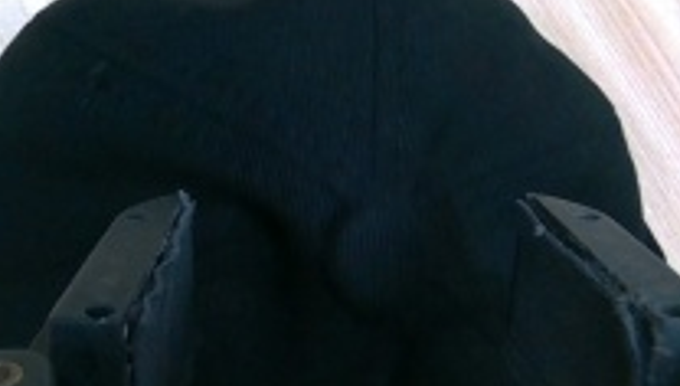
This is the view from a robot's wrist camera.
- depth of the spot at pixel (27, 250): 0.135 metres
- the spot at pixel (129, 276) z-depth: 0.078 metres
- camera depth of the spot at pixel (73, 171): 0.133 metres
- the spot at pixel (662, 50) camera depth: 0.252 metres
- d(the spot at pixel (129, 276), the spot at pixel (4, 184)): 0.073 metres
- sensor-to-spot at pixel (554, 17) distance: 0.244 metres
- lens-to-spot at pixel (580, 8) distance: 0.246 metres
